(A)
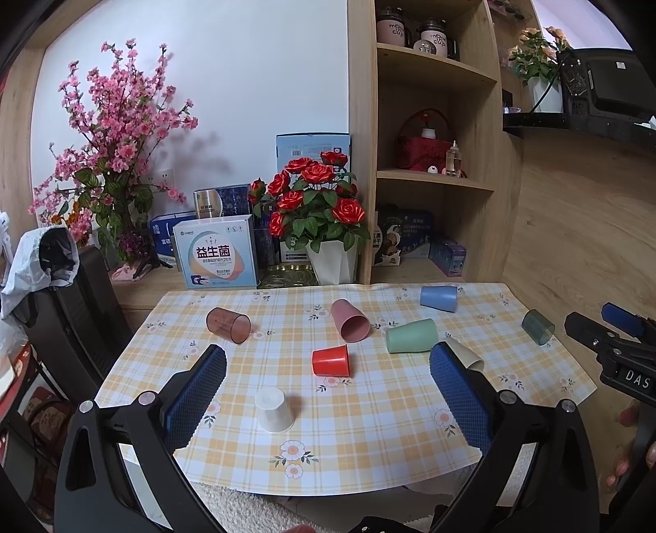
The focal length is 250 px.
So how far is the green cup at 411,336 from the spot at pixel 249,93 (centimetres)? 101.9
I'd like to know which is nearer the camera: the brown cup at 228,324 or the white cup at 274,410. white cup
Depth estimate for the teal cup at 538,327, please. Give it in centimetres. 48.7
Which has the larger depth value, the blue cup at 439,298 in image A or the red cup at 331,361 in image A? blue cup
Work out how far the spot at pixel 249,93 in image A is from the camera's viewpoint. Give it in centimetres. 78.8
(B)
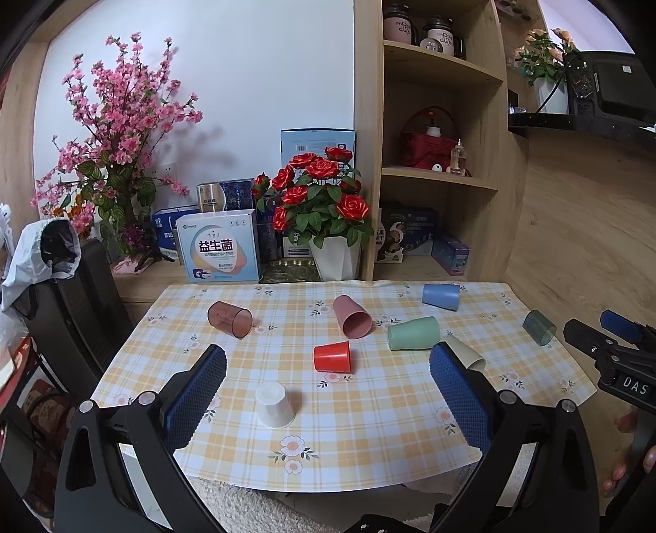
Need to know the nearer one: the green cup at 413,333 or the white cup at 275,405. white cup
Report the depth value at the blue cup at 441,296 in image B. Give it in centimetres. 64.0
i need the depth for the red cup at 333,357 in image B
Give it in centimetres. 44.4
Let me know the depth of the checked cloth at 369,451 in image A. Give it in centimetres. 32.0
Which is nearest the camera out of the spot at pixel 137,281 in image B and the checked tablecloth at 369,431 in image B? checked tablecloth at 369,431 in image B
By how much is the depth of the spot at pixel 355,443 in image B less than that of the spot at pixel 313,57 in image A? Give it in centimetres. 39.9
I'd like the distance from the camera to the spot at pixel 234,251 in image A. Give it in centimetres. 78.3
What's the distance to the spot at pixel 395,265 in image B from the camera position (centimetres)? 95.9
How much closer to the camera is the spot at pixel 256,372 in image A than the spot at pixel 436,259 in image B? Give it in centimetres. 53.0
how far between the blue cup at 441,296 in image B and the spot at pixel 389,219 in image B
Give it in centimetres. 37.3
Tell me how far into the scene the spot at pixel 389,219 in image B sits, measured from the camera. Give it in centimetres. 89.6
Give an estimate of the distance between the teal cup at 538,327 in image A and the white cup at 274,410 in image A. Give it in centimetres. 66.8
